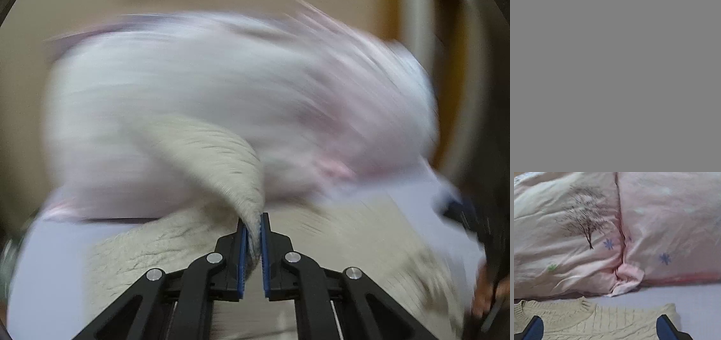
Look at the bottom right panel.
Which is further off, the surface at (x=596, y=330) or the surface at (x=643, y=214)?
The surface at (x=643, y=214).

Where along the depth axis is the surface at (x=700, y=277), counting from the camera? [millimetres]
About 327 mm.

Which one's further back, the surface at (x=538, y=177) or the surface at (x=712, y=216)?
The surface at (x=538, y=177).

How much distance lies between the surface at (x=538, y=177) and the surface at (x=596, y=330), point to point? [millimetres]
About 358 mm.

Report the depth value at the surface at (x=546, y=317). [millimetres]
About 306 mm.

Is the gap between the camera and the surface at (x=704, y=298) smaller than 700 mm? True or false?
True.

